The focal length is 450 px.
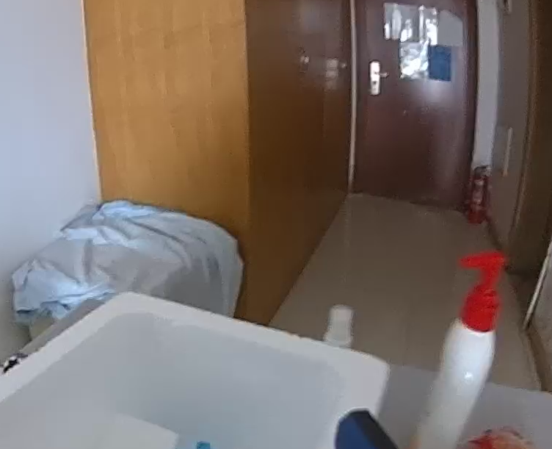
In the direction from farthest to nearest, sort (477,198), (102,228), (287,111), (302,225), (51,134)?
1. (477,198)
2. (302,225)
3. (287,111)
4. (102,228)
5. (51,134)

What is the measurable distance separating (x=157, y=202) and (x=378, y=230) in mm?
1934

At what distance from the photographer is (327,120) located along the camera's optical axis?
2.591 metres

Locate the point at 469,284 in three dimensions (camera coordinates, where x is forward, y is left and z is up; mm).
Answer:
(2409, -1129, -295)

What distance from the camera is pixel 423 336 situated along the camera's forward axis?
190.4cm

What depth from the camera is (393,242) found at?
9.539ft

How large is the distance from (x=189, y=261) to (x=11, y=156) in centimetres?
62.6

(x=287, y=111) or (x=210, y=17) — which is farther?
(x=287, y=111)

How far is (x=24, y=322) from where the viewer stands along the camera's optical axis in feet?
3.763

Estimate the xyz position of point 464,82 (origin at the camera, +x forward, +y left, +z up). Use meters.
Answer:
(3.342, -1.586, 1.172)

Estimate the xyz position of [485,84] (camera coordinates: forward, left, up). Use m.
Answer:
(3.285, -1.762, 1.166)

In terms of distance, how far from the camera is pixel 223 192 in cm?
145.4

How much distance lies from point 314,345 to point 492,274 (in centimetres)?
14.1

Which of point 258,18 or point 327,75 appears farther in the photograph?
point 327,75

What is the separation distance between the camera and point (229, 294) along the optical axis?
1421 mm

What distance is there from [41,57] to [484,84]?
128.54 inches

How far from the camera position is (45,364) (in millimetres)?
207

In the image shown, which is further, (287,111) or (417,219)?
(417,219)

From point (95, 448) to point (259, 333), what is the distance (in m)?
0.129

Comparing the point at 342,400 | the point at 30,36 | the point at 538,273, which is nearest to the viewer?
the point at 342,400

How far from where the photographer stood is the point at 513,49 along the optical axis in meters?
2.682

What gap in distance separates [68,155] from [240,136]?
58.6 centimetres

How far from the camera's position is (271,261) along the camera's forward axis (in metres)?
1.778
